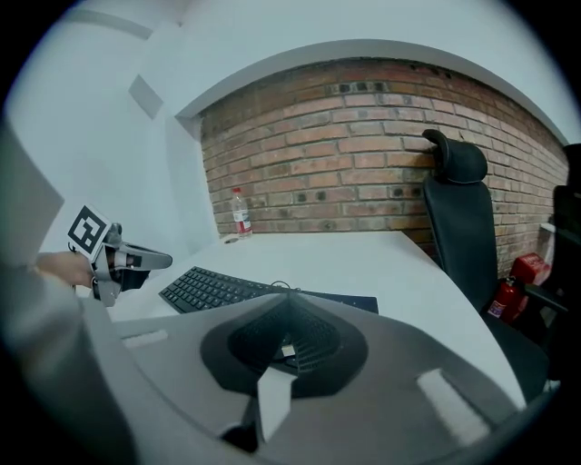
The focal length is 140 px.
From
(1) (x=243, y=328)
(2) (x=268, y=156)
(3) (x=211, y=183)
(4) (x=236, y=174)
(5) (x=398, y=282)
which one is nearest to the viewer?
(1) (x=243, y=328)

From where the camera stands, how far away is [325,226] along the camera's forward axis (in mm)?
537

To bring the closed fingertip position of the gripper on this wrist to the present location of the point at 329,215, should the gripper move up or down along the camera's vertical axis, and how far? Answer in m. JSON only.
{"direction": "up", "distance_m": 0.103}

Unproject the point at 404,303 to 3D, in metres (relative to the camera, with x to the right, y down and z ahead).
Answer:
(0.191, 0.125, 0.172)

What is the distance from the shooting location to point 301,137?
46.1 centimetres

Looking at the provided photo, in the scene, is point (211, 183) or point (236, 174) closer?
point (236, 174)

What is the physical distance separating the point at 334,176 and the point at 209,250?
0.574 m

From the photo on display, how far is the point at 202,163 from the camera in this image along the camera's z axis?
632mm

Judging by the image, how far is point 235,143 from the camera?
545 millimetres

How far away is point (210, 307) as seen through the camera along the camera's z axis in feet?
0.660

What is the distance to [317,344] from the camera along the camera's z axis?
7.0 cm

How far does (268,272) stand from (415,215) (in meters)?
0.557

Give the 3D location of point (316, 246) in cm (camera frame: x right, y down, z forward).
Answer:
(8.7, 5.8, 43.7)

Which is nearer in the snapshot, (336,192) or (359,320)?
(359,320)

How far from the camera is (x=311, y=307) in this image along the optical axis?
8.4 centimetres

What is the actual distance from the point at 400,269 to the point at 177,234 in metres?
0.817

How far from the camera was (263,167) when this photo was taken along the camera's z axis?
1.779 feet

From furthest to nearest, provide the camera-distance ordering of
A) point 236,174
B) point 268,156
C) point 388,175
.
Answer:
point 236,174 → point 268,156 → point 388,175

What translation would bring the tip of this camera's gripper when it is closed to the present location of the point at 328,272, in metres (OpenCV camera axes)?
(0.095, 0.048, 0.193)

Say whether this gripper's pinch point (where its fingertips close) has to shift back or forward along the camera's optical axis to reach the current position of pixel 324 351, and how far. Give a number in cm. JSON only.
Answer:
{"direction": "back", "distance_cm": 4.3}

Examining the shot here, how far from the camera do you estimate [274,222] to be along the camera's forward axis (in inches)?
23.74

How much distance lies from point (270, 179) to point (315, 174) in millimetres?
184

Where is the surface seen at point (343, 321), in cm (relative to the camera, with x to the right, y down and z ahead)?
(3.0, 5.2, 6.5)

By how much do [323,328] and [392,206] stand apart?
53.1 cm

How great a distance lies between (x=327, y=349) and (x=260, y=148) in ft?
2.062

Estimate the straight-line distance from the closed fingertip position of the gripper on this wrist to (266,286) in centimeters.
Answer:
14.9
